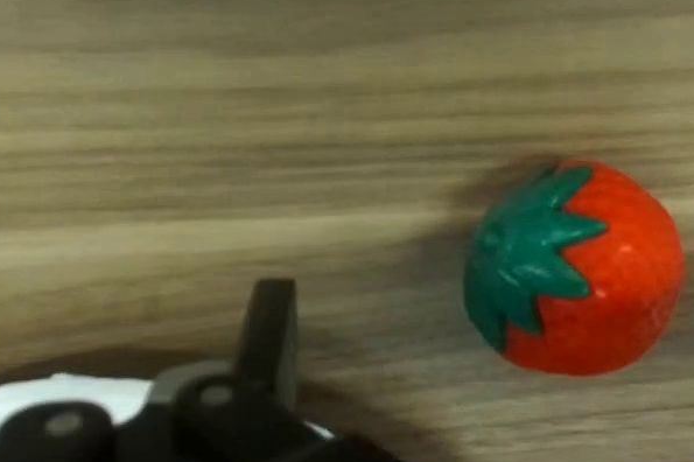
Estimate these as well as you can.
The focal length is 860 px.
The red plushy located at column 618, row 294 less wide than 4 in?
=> Yes
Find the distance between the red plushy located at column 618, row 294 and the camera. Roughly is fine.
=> 6 in
